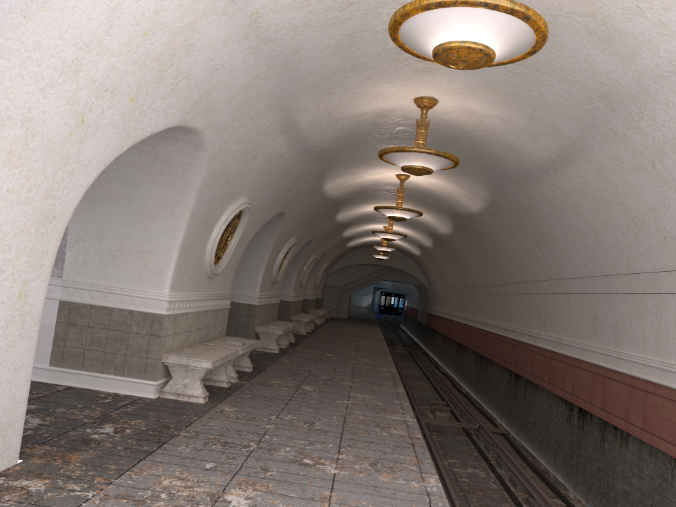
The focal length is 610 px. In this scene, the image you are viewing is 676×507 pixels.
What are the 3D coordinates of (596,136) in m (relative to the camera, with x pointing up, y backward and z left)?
(1.21, -6.39, -2.69)

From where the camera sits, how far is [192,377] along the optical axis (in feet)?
23.6

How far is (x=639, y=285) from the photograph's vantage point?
7194mm

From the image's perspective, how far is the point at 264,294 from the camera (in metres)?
13.8

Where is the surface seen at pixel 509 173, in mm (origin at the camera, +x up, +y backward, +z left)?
(1218, -9341, -2604)

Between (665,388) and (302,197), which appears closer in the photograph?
(665,388)

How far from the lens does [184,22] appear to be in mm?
4187

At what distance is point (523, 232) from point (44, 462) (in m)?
8.83

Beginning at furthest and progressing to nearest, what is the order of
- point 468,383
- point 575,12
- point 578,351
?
point 468,383 > point 578,351 > point 575,12

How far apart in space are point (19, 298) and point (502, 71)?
16.0ft

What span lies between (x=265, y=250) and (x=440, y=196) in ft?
13.3

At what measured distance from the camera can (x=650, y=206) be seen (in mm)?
6360

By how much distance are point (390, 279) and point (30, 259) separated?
30.3 meters

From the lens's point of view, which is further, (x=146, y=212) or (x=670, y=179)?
(x=146, y=212)

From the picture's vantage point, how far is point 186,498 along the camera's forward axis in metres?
4.11

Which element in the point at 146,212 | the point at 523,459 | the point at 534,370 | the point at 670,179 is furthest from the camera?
the point at 534,370

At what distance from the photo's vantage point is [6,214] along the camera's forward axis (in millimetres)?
3728

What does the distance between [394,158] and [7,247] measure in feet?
15.4

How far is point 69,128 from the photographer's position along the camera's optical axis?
3.98 m

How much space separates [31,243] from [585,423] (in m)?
7.85

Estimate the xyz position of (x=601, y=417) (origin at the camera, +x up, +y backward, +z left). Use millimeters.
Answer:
(-2183, -8151, -3495)

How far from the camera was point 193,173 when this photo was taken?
665cm

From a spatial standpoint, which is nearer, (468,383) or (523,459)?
(523,459)
